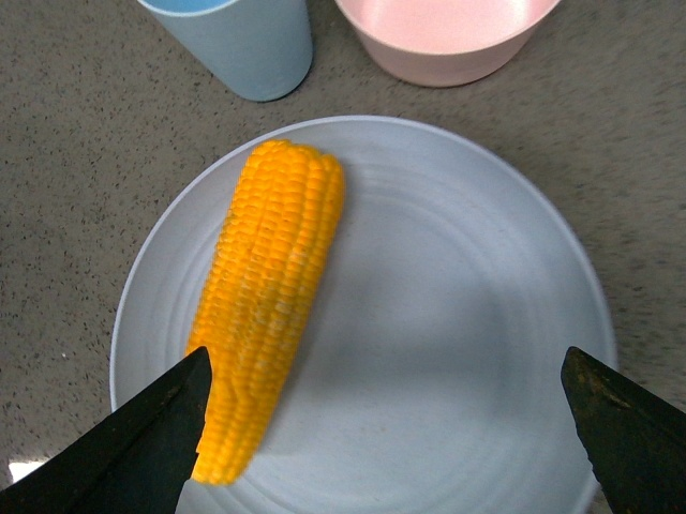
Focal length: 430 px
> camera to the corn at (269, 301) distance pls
17.3 centimeters
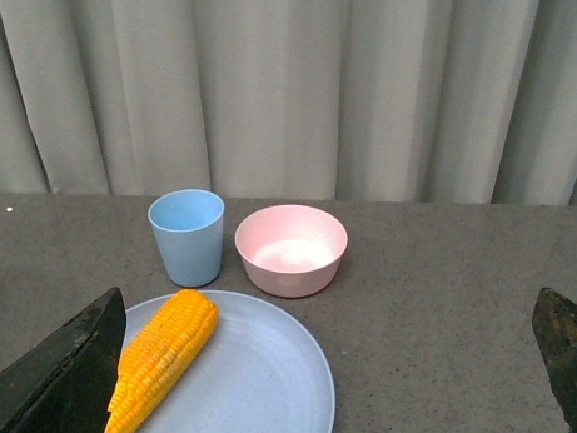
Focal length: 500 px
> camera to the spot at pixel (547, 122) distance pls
62.5 centimeters
